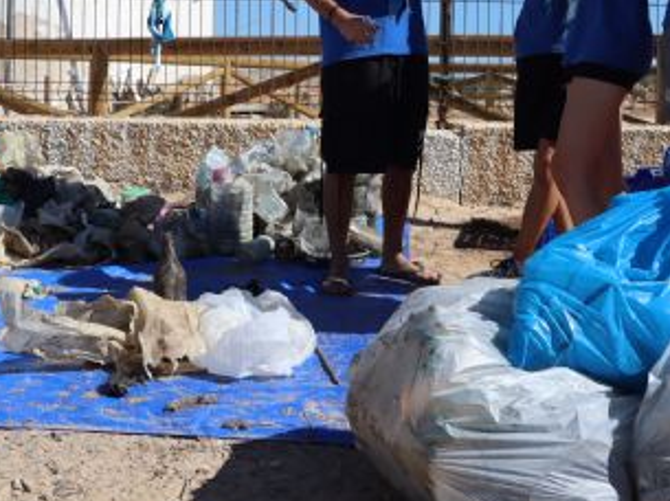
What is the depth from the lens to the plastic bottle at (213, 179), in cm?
535.9
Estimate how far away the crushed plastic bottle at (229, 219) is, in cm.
519.5
